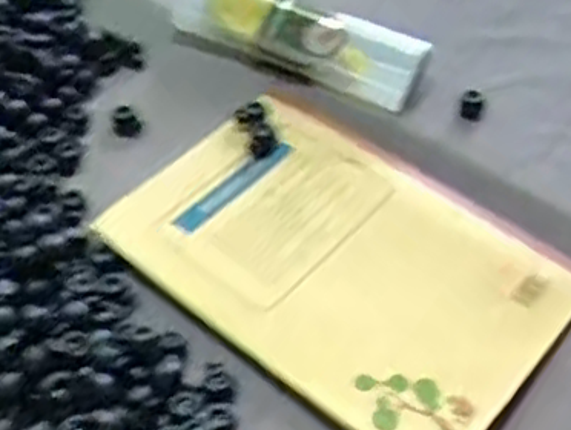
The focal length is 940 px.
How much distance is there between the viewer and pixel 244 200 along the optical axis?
488mm

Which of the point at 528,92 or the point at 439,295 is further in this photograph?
the point at 528,92

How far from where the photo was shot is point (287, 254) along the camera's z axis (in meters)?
0.465

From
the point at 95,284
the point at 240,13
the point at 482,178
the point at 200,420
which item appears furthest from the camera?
the point at 240,13

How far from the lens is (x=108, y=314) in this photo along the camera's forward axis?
43.8 cm

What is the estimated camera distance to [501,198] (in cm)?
48.8

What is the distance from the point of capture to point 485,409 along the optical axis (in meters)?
0.410

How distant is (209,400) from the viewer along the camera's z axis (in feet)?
1.350

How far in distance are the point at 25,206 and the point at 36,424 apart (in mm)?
122

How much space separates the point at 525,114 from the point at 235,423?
24.2cm

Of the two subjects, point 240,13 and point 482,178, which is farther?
point 240,13

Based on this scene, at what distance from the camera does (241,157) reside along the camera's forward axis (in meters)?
0.498

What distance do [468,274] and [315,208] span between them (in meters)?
0.084

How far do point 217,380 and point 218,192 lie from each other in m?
0.105

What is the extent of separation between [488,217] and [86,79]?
24.1 centimetres

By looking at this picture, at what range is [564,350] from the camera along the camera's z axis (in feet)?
1.400

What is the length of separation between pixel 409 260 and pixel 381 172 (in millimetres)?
62

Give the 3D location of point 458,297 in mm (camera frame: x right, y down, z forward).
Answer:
(82, 39, 450)

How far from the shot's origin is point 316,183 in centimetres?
49.8

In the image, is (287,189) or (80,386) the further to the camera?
(287,189)

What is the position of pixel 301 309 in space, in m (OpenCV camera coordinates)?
(0.007, 0.044, 0.441)

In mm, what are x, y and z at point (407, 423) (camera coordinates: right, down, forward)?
(51, 87, 403)

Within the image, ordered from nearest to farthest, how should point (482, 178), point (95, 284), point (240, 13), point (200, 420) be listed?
1. point (200, 420)
2. point (95, 284)
3. point (482, 178)
4. point (240, 13)
